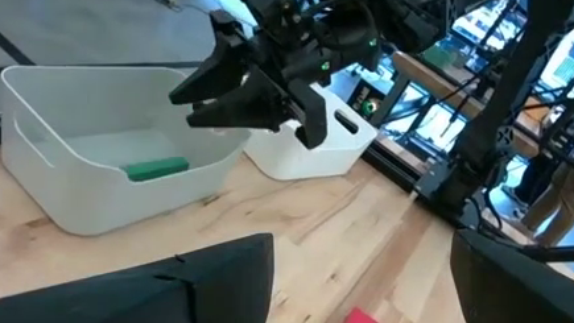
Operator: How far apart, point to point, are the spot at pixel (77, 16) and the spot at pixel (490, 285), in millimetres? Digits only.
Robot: 2990
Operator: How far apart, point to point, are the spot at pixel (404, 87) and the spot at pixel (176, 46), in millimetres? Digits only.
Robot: 1676
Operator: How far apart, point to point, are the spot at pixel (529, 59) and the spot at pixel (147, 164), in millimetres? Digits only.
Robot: 517
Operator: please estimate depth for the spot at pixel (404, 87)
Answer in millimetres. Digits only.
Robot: 1944
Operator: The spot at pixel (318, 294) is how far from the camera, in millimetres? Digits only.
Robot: 430
